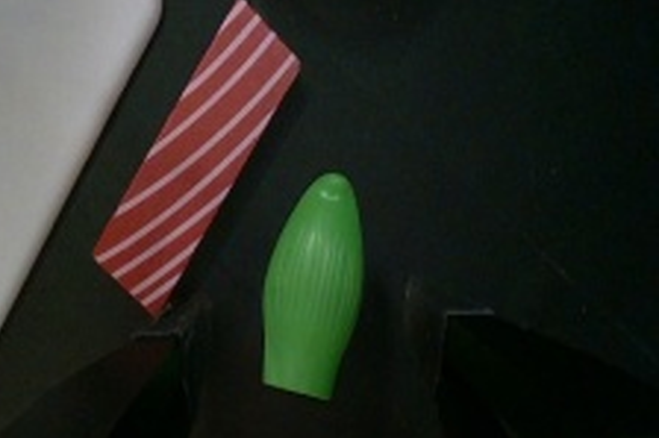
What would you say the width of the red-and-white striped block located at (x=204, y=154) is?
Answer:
About 2.6 centimetres.
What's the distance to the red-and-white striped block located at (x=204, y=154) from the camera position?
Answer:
About 14.9 centimetres.
